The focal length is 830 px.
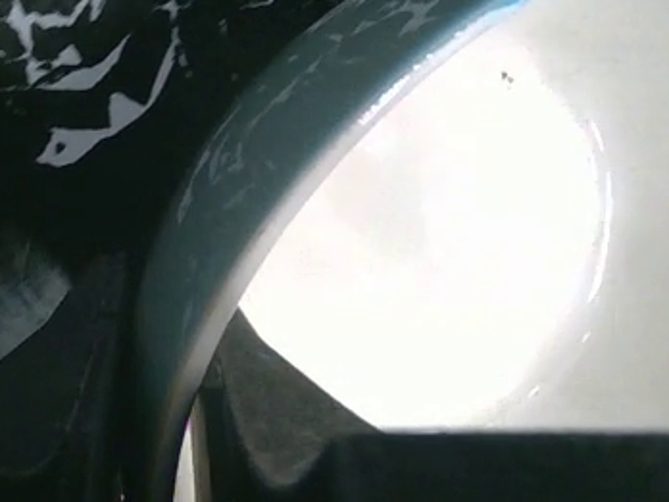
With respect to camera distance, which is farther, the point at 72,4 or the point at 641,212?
the point at 641,212

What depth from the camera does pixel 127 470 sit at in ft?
0.342

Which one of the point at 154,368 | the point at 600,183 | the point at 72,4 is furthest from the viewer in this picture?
the point at 600,183

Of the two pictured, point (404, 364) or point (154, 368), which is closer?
point (154, 368)

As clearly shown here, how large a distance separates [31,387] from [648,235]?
149 mm

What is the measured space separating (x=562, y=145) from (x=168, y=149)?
0.275 feet

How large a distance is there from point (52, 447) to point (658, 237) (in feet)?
0.516

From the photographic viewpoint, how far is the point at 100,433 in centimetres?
8.8

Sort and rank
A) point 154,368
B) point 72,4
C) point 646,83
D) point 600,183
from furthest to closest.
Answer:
point 600,183 > point 646,83 > point 72,4 > point 154,368

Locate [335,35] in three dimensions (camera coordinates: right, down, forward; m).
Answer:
(0.000, -0.028, 0.109)

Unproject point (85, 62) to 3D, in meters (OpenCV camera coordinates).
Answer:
(-0.047, -0.035, 0.149)

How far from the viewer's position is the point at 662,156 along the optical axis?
185 millimetres

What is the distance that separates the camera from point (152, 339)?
0.343 ft

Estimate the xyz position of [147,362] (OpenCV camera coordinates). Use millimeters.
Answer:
(-24, 14, 104)

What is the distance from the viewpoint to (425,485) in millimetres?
35

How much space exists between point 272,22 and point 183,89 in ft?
0.071

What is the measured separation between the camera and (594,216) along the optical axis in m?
0.197

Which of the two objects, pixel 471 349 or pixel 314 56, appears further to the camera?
pixel 471 349

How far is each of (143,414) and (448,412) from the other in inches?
4.52

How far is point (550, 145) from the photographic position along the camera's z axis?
0.610 ft

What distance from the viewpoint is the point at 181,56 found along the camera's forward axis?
0.156 m

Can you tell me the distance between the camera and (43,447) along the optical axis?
0.069m
